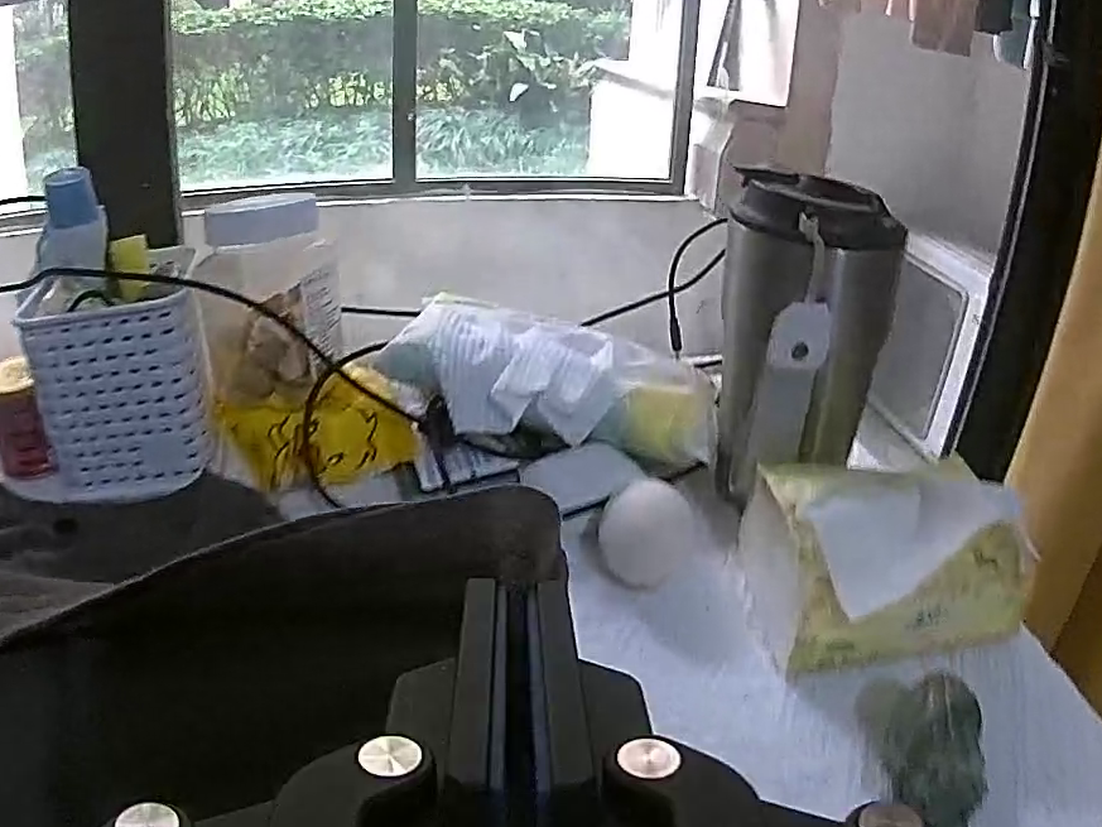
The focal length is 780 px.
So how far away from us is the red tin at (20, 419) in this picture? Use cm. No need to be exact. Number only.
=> 38
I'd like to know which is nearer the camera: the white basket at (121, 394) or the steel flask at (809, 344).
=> steel flask
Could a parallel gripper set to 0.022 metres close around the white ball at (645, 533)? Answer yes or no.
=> No
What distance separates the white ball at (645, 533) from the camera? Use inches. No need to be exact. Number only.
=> 13
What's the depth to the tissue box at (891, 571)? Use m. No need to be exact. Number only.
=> 0.26
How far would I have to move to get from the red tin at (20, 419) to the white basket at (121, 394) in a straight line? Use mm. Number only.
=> 88
